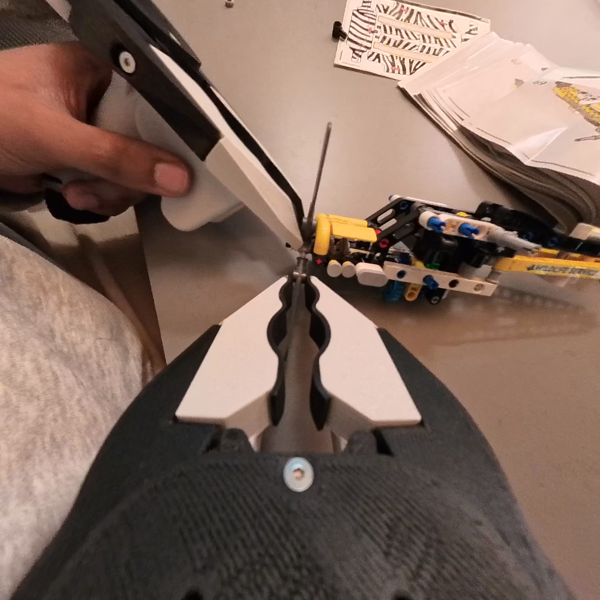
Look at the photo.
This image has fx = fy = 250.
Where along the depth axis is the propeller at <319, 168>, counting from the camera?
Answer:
138 mm
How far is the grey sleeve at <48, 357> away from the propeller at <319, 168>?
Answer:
152 mm
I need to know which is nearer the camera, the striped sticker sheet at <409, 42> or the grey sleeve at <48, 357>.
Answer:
the grey sleeve
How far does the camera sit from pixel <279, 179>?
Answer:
149 mm
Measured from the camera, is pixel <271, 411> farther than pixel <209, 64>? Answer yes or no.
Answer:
no
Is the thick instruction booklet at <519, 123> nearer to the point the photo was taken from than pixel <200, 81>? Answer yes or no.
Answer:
no
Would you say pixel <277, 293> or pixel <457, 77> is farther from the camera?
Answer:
pixel <457, 77>
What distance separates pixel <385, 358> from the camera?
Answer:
81 mm
